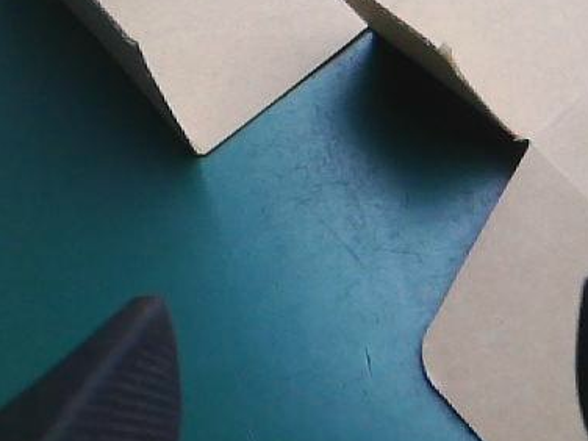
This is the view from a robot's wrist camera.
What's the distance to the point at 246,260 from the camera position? 0.337 metres
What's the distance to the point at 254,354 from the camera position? 0.325 metres
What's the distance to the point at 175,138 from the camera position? 0.358 metres
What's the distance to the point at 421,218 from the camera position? 0.334 metres
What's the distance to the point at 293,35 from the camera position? 0.367 metres
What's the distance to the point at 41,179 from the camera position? 0.358 metres
